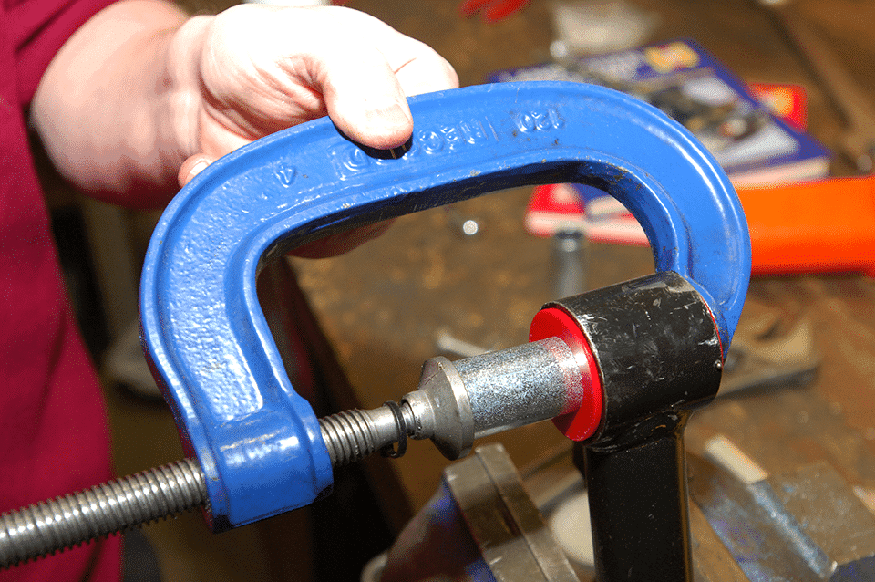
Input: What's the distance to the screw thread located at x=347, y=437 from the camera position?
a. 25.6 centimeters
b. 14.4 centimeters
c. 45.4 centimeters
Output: a.
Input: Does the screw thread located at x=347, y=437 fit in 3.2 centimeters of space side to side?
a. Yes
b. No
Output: a.
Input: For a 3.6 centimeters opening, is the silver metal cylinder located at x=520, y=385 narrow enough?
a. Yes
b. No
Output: a.
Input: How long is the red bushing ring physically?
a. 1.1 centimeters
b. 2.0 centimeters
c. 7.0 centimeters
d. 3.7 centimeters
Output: d.
